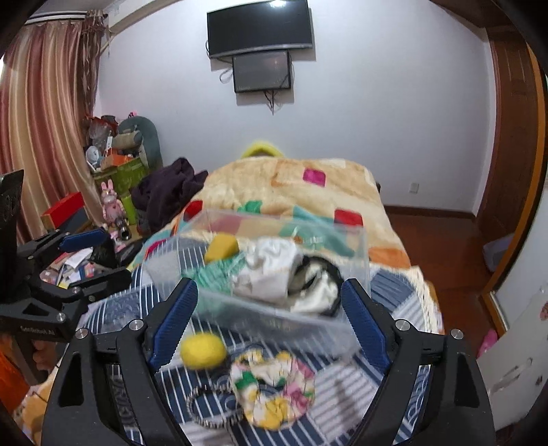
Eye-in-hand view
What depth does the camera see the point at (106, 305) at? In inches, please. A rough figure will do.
10 inches

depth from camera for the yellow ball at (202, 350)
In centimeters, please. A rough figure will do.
17 centimeters

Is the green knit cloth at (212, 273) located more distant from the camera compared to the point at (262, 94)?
No

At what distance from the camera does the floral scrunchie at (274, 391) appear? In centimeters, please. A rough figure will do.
16 centimeters

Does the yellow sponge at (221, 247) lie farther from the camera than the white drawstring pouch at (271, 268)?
Yes

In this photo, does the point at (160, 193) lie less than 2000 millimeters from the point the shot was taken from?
Yes

